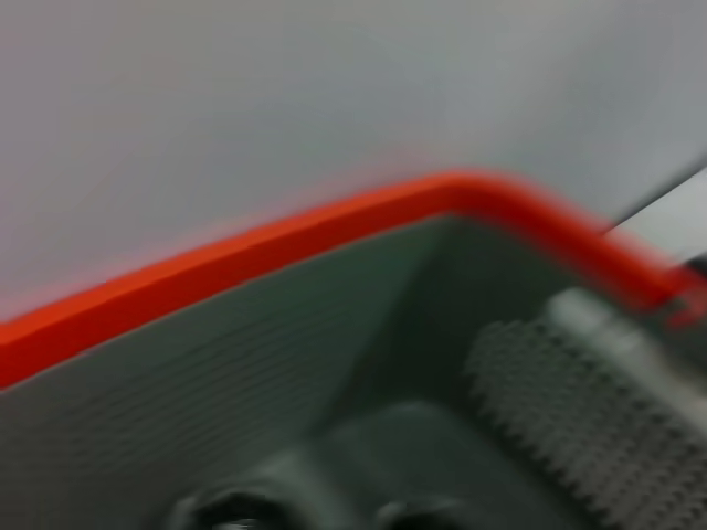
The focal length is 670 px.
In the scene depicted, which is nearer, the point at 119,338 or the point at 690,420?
the point at 119,338

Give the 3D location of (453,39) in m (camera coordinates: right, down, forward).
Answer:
(0.046, -0.100, 0.293)

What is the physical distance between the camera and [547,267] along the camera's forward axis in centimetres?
35.1

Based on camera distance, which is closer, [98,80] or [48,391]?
[98,80]

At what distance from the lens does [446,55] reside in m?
0.297

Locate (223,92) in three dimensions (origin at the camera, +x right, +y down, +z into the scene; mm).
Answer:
(-42, -61, 232)

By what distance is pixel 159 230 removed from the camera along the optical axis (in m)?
0.252

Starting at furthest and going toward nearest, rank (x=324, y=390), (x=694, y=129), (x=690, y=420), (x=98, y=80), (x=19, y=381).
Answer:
(x=694, y=129) > (x=324, y=390) > (x=690, y=420) > (x=19, y=381) > (x=98, y=80)

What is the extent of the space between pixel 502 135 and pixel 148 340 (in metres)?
0.216

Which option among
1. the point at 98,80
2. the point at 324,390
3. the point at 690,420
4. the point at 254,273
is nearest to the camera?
the point at 98,80

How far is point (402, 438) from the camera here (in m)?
0.429

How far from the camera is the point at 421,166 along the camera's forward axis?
334 mm

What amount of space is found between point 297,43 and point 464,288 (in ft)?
0.607

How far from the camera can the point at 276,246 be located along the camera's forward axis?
0.285m

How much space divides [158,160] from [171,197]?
17 mm

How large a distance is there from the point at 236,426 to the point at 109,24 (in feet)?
0.727

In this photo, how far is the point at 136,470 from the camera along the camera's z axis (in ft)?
1.052

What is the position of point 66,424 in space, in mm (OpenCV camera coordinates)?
(-111, 62, 269)

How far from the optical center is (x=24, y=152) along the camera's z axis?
20.0 cm

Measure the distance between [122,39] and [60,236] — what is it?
0.069m

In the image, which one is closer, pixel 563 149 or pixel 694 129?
pixel 563 149

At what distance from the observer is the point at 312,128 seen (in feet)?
0.885

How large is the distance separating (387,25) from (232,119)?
0.240 ft
